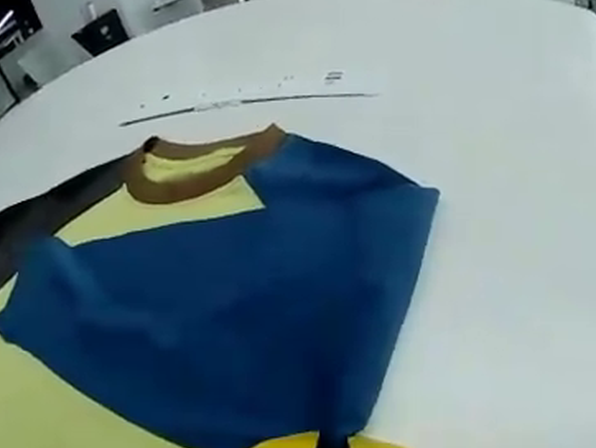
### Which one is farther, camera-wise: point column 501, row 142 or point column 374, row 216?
Point column 501, row 142 is further away.

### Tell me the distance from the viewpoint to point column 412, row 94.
Approximately 25.2 cm.

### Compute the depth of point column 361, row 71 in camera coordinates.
Around 29.7 cm.

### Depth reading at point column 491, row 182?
Somewhere near 17.3 cm.

